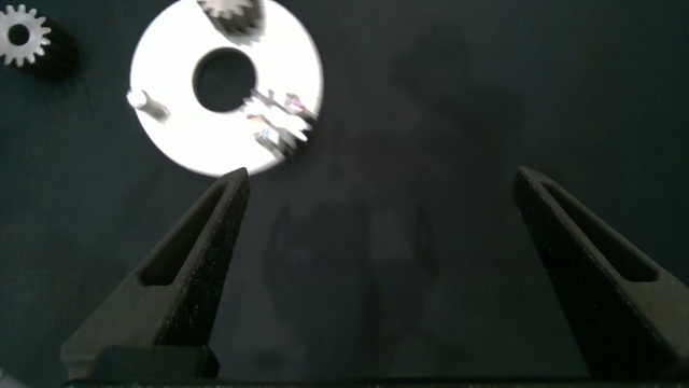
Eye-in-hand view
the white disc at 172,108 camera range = 10 in
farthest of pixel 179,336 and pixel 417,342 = pixel 417,342
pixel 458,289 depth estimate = 11 in
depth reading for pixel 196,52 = 10 in
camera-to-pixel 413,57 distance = 11 in
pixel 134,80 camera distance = 10 in
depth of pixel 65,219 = 10 in
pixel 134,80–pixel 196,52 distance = 2 in
